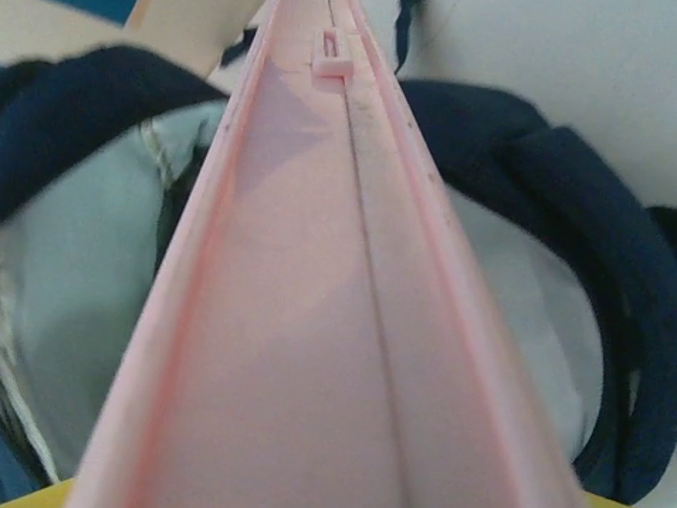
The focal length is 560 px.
Operator: Which is closer to where the photo was taken from, pixel (173, 19) or pixel (9, 213)?
Robot: The nearer one is pixel (9, 213).
Operator: Say how much deeper pixel (535, 14) sits than pixel (582, 256). In millimeters, please. Roughly is fine.
Robot: Something like 121 millimetres.
Operator: For the log: distance between pixel (173, 19) and pixel (535, 14) in millimeters? Roughly is fine.
Robot: Around 472 millimetres.
Operator: What's the range from the camera to pixel (559, 280) in millimeters? Roughly is fine.
Robot: It's roughly 241 millimetres from the lens.
Operator: How far would I have to move to get from pixel (582, 256) to pixel (212, 71) in a straight line in millimeters? Roughly is fine.
Robot: I'd say 643 millimetres.
Operator: Checking: how far is pixel (212, 71) from my camera right now in millimeters? Roughly is fine.
Robot: It's roughly 764 millimetres from the lens.
Operator: Camera-to-pixel (16, 219) range in millimeters? Roughly is fine.
Robot: 218 millimetres, roughly.
Operator: If I drew a straight line from pixel (16, 219) to pixel (9, 213), how long would it be in millimeters? Roughly is fine.
Robot: 6 millimetres or so.
